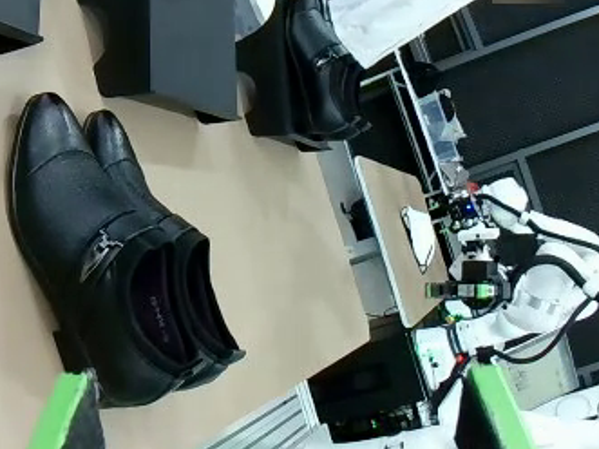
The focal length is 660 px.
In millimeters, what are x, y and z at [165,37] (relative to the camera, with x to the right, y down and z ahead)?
(-143, -201, 675)

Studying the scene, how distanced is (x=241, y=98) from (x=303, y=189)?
0.22 meters

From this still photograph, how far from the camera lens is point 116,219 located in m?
0.49

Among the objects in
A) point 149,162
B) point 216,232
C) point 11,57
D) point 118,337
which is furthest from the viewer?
point 216,232

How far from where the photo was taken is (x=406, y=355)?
2068 millimetres

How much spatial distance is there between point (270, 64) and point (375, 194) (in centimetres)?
130.4

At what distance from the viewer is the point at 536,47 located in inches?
169.53

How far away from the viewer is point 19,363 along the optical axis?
0.45 metres

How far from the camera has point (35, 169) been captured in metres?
0.50

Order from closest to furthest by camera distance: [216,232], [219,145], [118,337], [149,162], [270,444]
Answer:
[118,337] < [149,162] < [216,232] < [219,145] < [270,444]

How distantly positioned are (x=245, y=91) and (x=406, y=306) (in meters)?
1.34

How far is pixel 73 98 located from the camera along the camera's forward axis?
617 millimetres

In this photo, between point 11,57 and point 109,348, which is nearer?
point 109,348

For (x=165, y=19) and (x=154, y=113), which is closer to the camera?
(x=165, y=19)

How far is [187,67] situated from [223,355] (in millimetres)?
342

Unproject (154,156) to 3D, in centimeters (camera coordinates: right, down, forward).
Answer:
(-16.5, -7.7, 73.5)

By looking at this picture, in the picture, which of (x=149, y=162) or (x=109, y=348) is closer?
(x=109, y=348)

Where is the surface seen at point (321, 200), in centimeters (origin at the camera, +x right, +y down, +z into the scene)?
(4.2, -4.7, 125.7)

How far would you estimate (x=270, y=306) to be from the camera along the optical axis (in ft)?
2.94

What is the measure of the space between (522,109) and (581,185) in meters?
0.68

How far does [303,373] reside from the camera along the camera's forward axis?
0.92 m

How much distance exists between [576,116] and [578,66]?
35.6 cm

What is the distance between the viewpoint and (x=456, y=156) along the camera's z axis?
14.440 feet
